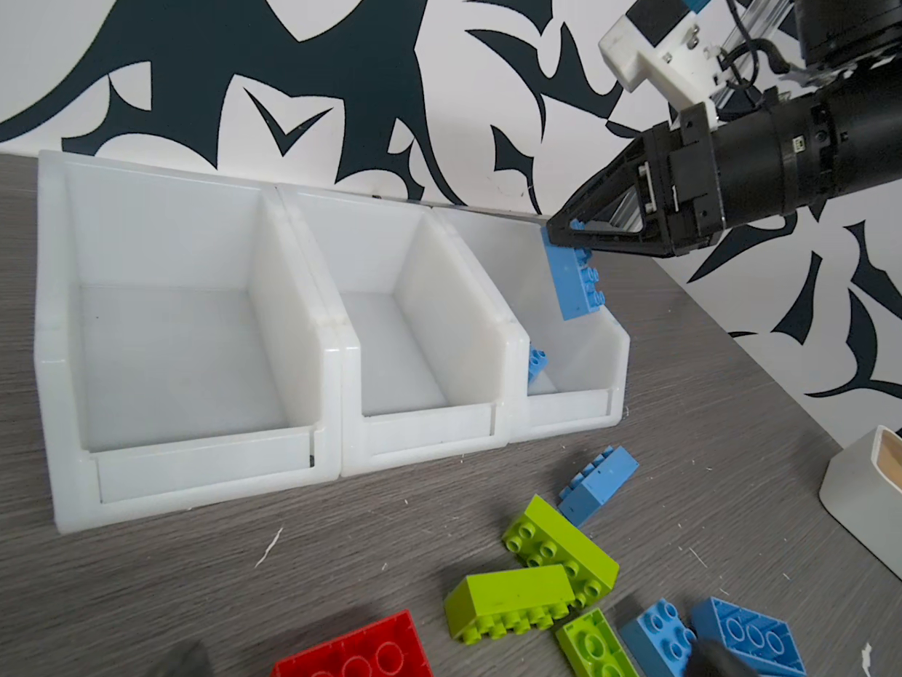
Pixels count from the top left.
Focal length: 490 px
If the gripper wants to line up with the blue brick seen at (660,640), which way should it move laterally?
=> right
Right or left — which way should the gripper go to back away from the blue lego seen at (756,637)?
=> left
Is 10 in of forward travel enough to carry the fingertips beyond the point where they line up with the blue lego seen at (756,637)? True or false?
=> True.
